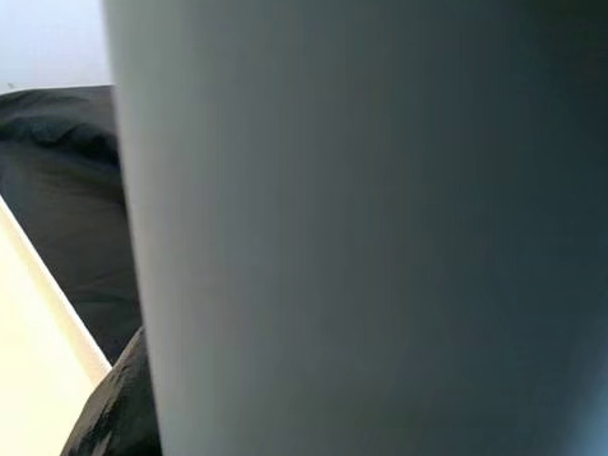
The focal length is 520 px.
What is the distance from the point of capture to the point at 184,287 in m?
0.06

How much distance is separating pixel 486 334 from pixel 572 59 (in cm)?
2.7

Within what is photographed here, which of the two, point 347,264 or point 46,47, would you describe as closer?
point 347,264

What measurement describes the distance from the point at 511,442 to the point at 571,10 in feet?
0.14

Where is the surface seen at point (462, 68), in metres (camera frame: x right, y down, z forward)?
(0.014, -0.014, 0.046)

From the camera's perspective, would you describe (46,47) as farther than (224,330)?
Yes

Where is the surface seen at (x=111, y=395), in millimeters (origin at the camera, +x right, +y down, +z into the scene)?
(-25, 22, 66)

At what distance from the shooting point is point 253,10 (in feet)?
0.15

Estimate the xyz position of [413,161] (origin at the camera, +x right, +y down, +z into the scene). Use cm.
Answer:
(1.0, -0.6, 4.8)

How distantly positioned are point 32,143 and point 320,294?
1.399ft

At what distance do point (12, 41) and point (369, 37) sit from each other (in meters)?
0.54

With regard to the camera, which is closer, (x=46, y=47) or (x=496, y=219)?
(x=496, y=219)

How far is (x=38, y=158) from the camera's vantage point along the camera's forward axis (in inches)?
15.18

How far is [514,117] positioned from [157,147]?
1.39 inches

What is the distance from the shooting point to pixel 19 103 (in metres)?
0.48

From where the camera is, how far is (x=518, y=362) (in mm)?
54

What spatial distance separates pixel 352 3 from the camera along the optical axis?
1.75 inches

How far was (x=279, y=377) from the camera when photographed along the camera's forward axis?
0.06m

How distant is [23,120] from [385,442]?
465 millimetres

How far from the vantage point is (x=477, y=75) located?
4.6 centimetres

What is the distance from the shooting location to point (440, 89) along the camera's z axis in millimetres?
46
